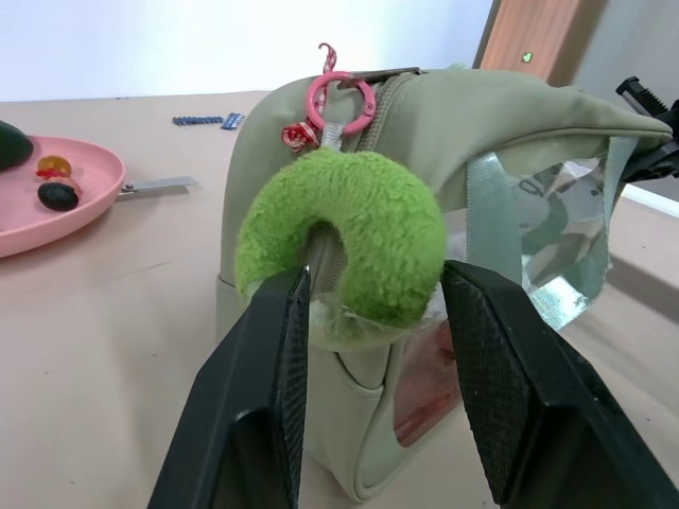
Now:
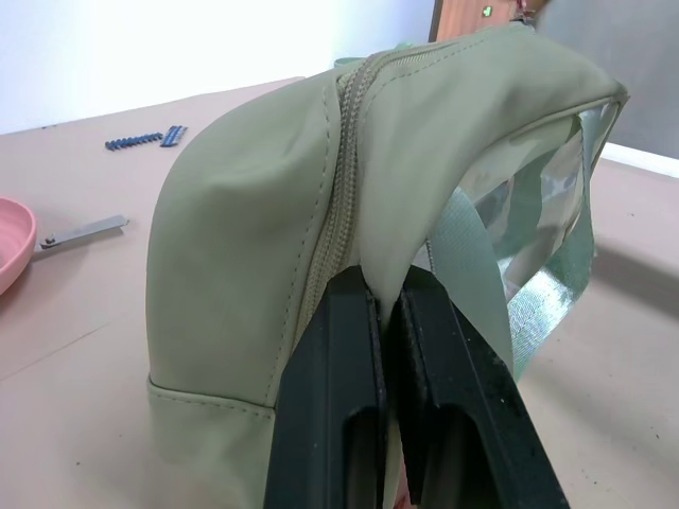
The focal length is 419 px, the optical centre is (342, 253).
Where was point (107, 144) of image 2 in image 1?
[174, 119]
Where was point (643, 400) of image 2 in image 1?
[635, 389]
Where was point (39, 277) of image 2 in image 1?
[119, 215]
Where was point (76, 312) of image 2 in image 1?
[150, 246]
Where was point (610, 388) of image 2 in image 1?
[607, 376]
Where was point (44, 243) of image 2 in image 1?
[124, 188]
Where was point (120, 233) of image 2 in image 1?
[186, 192]
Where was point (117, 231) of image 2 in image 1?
[183, 190]
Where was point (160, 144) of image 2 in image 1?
[221, 126]
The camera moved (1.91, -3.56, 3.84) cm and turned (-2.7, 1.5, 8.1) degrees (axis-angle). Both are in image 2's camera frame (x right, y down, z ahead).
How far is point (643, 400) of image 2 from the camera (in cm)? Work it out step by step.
Match in image 1: (635, 389)
Lens distortion: small
Corrected for the turn = (635, 389) rotated by (2.7, -1.5, -8.1) degrees = (630, 325)
Shift in y = 325 − 400 = -75 px
Pixels from centre = 325 − 253 = 72 px
Depth = (focal length × move down − pixels from centre × move ahead) ÷ shift = (419 × (-3.56) − 72 × 3.84) ÷ (-75) = (-1491.64 − 276.48) ÷ (-75) = -1768.12 ÷ (-75) = 23.6 cm
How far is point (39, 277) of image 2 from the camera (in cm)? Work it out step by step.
Match in image 1: (119, 215)
Lens distortion: too large to triangulate
Estimated depth ≈ 27.8 cm
